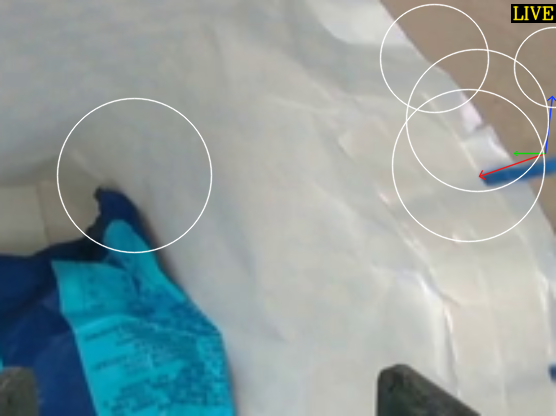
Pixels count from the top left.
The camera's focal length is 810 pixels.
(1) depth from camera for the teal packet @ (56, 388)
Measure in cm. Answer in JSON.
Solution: {"value_cm": 36.5}
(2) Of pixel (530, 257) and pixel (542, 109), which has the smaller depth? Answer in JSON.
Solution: {"value": "pixel (530, 257)"}
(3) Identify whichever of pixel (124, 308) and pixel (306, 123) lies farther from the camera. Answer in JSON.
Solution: {"value": "pixel (124, 308)"}
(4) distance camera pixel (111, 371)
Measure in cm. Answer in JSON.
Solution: {"value_cm": 38.1}
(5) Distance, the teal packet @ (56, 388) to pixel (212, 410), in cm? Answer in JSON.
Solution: {"value_cm": 7.6}
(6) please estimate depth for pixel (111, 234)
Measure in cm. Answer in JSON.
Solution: {"value_cm": 40.3}
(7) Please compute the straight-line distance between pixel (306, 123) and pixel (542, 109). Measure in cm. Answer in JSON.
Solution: {"value_cm": 34.8}
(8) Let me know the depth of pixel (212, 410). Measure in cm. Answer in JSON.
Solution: {"value_cm": 38.6}
